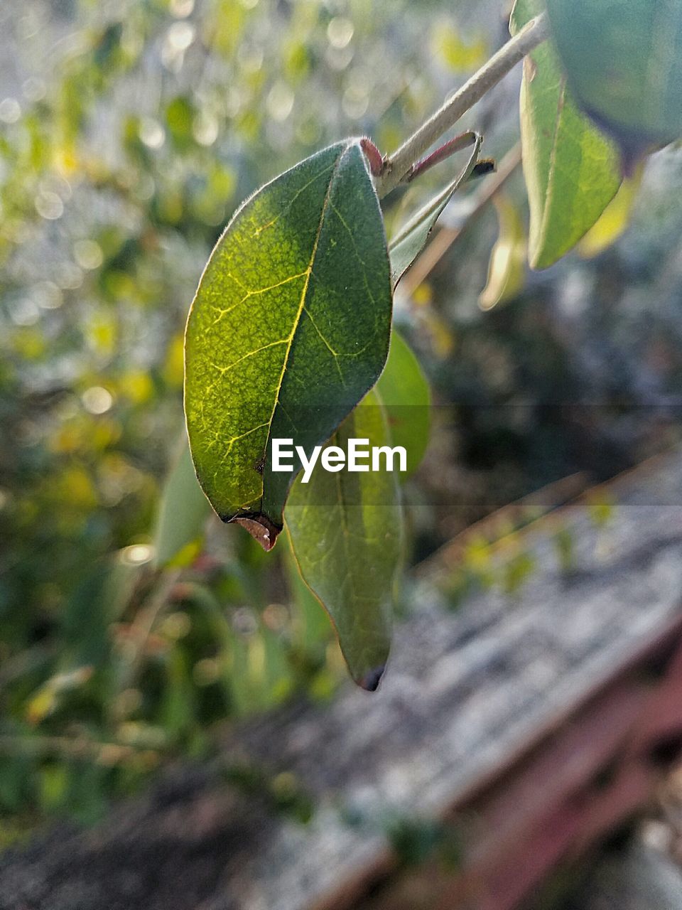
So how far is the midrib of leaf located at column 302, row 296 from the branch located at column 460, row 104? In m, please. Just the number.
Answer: 0.033
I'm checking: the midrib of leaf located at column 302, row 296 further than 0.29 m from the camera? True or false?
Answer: False.
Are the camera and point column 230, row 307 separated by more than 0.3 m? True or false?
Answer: False.
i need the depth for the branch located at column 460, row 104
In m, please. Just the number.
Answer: 0.123
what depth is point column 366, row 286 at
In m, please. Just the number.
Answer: 0.121
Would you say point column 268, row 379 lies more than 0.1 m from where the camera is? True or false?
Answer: True.
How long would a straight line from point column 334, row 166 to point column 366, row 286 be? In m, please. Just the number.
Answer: 0.020
